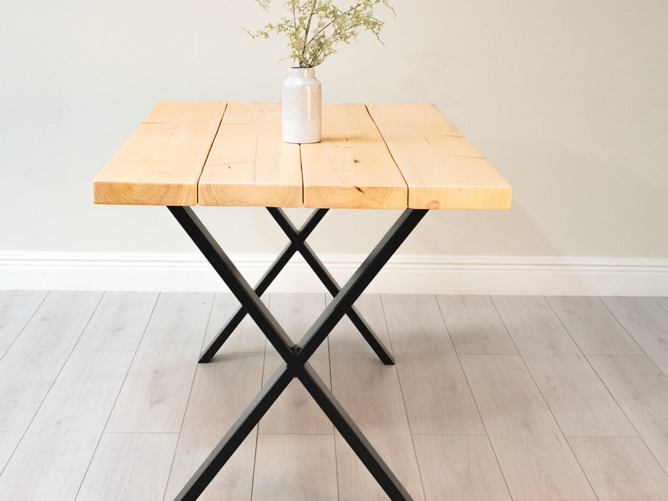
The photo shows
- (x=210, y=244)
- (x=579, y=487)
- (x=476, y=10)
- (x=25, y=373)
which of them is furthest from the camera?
(x=476, y=10)

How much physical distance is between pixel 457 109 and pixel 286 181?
1469 millimetres

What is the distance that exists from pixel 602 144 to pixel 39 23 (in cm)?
213

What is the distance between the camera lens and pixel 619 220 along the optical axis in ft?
9.54

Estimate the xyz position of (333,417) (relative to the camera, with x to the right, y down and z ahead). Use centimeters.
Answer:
(0, 37, 162)

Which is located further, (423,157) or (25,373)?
(25,373)

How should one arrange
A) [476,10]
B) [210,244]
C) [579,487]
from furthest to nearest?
[476,10], [579,487], [210,244]

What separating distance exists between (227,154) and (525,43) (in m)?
1.50

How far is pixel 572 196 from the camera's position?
9.38ft

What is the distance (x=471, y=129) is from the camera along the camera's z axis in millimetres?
2761

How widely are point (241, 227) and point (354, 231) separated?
0.44 m

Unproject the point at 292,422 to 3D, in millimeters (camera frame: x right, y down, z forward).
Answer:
(-115, 481, 2043)

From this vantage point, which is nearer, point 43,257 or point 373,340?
point 373,340

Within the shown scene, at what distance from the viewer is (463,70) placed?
269cm

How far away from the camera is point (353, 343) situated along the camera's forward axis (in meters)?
2.51

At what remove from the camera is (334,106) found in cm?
220

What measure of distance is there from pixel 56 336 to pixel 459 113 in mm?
1653

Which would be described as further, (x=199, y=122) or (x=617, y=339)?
(x=617, y=339)

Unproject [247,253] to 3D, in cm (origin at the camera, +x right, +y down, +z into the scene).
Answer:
(-34, 1, 287)

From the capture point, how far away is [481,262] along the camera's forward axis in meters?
2.92

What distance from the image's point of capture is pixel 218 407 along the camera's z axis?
2106 mm

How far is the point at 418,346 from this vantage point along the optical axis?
2515mm

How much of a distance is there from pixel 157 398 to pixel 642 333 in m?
1.72
